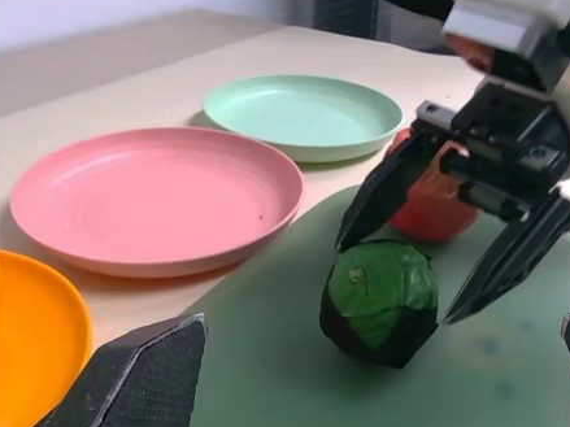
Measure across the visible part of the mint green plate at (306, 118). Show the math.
Physical size ≈ 18.1 cm
Edges: (210, 118), (401, 118)
Size in the image = 401 - 210 = 191 px
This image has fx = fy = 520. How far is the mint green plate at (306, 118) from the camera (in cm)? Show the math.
Distance from the camera = focal length × physical size / size in the image = 520 × 18.1 / 191 = 49.3 cm
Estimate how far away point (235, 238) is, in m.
0.34
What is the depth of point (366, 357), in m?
0.24
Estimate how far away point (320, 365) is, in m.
0.26
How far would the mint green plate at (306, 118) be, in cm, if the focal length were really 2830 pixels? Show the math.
Distance from the camera = focal length × physical size / size in the image = 2830 × 18.1 / 191 = 268.2 cm
